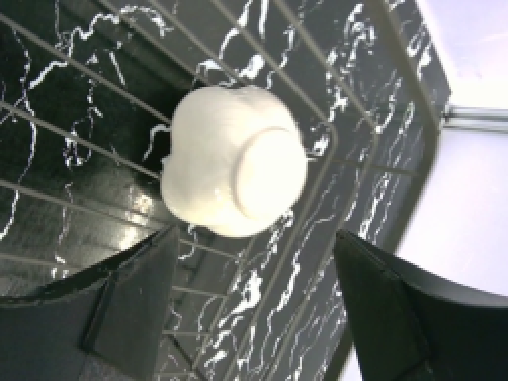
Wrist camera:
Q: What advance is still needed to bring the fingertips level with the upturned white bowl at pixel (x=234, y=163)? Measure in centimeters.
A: 3.2
